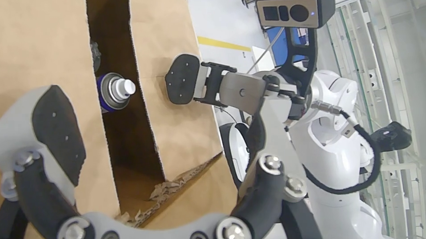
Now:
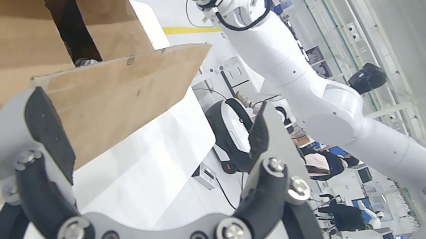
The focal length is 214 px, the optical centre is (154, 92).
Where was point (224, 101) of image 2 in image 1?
[234, 124]
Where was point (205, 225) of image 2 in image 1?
on the gripper
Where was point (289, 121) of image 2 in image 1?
hidden
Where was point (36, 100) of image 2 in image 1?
on the gripper
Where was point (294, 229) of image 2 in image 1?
on the gripper
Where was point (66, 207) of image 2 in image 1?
on the gripper
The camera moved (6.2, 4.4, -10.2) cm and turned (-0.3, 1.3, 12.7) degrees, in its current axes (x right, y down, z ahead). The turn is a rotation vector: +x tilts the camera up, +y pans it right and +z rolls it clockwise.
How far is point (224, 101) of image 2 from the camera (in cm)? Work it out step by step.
In image 1: (234, 124)
Lens distortion: small
Without the rotation = (234, 124) rotated by (0.3, -1.3, -12.7) degrees = (233, 105)
Shift in x = 233 − 224 = 9 px, too small to triangulate
Estimated depth ≈ 212.1 cm
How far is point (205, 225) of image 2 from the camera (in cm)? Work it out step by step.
In image 1: it moves with the camera, so can't triangulate
Estimated depth ≈ 6.2 cm
